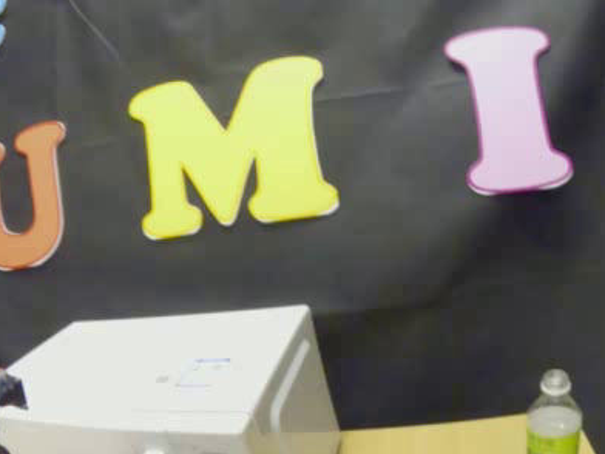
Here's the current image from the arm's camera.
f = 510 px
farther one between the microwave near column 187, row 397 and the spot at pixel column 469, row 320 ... spot at pixel column 469, row 320
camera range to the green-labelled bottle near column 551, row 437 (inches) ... 16
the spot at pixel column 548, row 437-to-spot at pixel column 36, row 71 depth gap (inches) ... 19
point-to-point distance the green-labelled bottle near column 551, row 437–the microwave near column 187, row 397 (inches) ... 15
